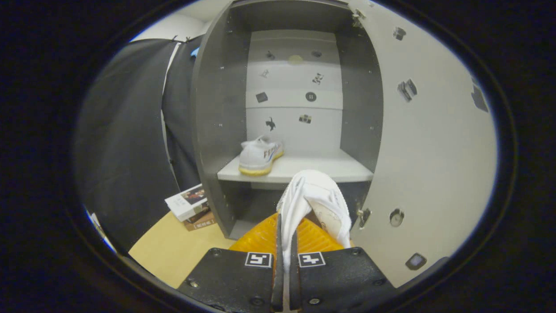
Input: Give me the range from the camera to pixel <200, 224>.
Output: From the lens, pixel <200, 224> is about 46 cm away.
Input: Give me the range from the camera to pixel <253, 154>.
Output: From the lens, pixel <253, 154> is about 26 cm away.
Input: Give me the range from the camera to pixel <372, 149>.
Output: From the lens, pixel <372, 149> is about 28 cm away.
